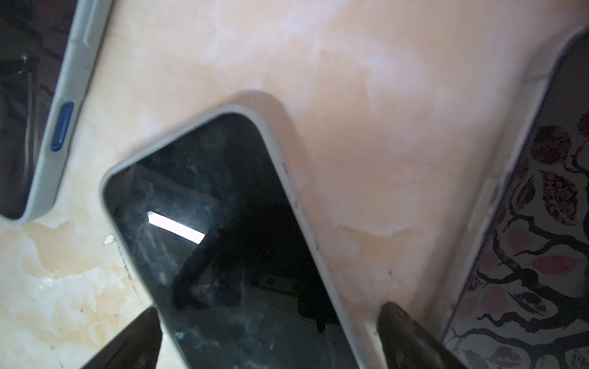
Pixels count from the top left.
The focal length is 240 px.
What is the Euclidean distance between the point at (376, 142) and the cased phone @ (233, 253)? 65 mm
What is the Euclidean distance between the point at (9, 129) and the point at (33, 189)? 23 mm
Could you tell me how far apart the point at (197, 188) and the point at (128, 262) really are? 55 mm
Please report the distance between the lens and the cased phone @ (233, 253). 93 mm
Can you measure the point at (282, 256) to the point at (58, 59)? 103 mm
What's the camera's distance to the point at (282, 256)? 91 mm
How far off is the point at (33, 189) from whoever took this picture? 90 mm
